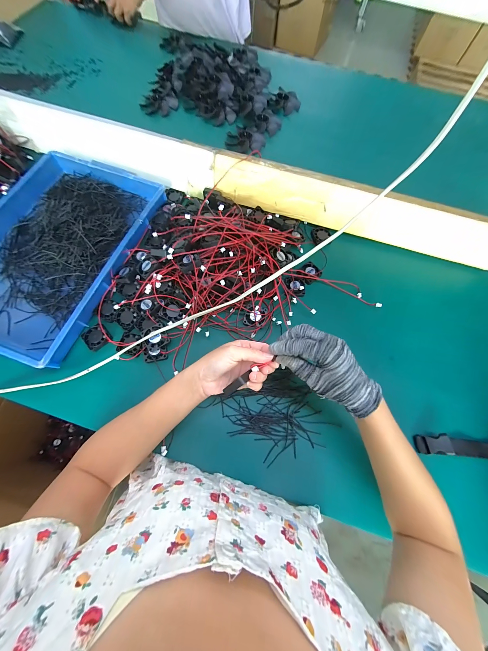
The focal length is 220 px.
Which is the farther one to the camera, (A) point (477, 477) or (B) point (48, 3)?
(B) point (48, 3)

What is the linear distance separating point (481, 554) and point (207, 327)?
0.580 m

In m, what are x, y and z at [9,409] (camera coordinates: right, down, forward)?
(-0.784, 0.281, 0.747)

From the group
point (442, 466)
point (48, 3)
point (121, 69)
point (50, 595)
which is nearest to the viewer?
point (50, 595)

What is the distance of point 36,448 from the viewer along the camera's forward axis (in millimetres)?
866

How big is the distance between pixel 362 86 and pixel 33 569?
1.091 metres

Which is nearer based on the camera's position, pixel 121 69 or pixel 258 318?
pixel 258 318

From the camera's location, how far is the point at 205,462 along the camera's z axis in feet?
1.142

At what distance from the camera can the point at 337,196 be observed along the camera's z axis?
0.446m

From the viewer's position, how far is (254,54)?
742mm

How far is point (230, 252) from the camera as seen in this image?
1.329 ft

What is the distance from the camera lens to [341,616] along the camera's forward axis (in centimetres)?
17.7

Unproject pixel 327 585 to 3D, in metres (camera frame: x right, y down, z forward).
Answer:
(0.072, 0.225, 0.193)

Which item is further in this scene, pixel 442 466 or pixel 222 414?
pixel 442 466

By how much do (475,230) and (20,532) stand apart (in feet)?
2.625

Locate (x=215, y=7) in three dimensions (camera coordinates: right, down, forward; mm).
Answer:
(-91, -1015, 713)

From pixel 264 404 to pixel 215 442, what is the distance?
0.325ft

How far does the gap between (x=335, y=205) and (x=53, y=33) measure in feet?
3.939

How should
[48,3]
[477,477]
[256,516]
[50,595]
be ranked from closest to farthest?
[50,595] < [256,516] < [477,477] < [48,3]

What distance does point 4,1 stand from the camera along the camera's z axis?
2.513 feet

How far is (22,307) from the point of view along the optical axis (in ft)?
1.398

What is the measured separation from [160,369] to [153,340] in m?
0.054

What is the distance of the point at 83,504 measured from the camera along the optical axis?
0.265 metres
